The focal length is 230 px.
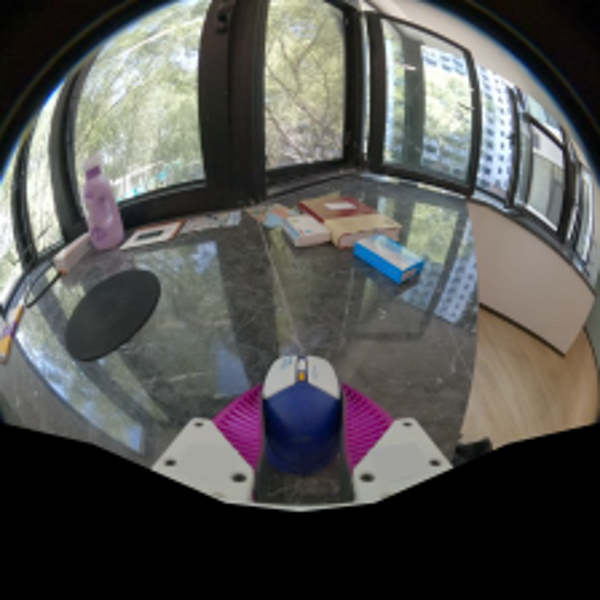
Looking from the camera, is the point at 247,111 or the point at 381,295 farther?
the point at 247,111

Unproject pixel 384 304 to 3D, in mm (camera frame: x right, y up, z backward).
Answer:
(114, -6, -305)

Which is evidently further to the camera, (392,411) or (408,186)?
(408,186)

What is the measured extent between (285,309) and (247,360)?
8.6 cm

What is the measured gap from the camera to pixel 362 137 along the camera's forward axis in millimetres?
926

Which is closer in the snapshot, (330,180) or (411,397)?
(411,397)

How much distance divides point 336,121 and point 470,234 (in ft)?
2.468

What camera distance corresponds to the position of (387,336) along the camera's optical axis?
261 millimetres

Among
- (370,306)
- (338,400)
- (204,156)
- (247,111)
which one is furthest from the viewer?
(204,156)

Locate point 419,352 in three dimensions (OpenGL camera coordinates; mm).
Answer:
(137, -61, -241)

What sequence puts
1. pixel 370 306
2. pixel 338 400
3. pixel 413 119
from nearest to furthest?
pixel 338 400 → pixel 370 306 → pixel 413 119

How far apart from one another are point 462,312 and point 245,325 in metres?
0.310

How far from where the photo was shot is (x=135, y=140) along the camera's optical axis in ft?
1.308

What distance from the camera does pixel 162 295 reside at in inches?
12.33

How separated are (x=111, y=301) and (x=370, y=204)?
0.692m

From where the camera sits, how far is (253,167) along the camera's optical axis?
0.525 m

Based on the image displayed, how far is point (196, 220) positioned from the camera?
538 millimetres

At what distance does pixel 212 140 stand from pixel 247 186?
0.161 m

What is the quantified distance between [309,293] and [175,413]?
0.740 feet

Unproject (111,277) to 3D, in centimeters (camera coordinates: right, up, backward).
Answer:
(-38.4, 4.5, -35.5)

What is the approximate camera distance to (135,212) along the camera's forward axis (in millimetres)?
517

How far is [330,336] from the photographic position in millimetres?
262

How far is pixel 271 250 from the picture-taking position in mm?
410
